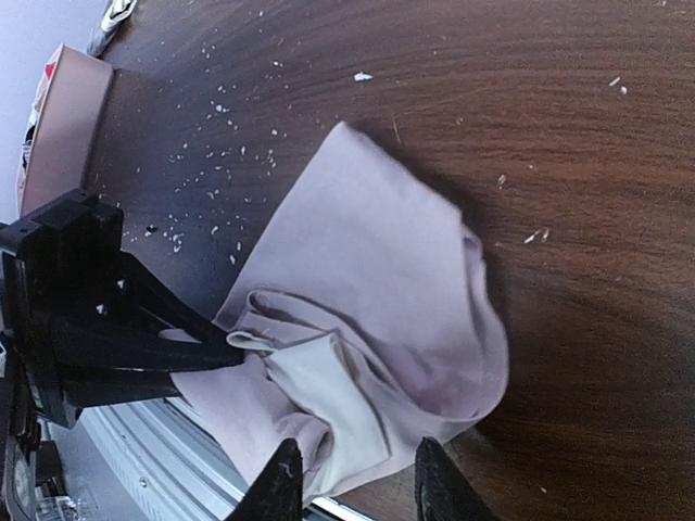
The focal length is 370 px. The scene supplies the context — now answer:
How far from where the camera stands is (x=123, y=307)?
0.143 meters

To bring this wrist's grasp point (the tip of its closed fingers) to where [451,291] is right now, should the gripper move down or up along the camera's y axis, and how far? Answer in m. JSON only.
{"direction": "up", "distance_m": 0.044}

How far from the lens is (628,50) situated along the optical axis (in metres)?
0.083

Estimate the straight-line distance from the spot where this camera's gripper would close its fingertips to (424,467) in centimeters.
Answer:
2.1

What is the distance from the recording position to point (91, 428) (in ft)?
1.104

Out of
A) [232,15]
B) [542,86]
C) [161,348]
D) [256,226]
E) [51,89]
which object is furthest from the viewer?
[51,89]

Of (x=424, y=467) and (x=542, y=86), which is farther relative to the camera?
(x=542, y=86)

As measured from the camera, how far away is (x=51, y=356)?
10.7 centimetres

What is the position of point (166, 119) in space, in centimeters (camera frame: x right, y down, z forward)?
(-14.3, -10.6, 24.5)

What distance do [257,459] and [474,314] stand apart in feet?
0.307

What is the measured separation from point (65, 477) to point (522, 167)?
2.994ft

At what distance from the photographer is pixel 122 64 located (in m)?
0.355

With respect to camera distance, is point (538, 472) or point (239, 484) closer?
point (538, 472)

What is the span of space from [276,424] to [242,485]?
0.097 meters

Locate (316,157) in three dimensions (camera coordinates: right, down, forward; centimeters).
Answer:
(-1.4, -4.0, 14.3)

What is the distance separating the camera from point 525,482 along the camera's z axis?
0.096 metres

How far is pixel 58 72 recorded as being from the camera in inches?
11.77

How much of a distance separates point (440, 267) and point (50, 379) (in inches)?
6.29

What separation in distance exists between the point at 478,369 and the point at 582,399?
1.37 inches

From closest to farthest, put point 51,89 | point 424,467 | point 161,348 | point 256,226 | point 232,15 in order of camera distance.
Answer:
point 424,467 < point 161,348 < point 256,226 < point 232,15 < point 51,89

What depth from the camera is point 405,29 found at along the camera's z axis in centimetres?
13.2

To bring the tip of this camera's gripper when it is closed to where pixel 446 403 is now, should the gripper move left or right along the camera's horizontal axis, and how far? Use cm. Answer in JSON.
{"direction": "right", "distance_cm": 2.9}

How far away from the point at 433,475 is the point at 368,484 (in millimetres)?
74

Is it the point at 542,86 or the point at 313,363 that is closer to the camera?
the point at 542,86

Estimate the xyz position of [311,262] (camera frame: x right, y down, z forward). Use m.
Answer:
(-0.016, 0.002, 0.143)

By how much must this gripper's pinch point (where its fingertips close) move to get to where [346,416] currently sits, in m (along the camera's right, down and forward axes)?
(-0.004, 0.001, 0.029)

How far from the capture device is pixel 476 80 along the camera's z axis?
114 mm
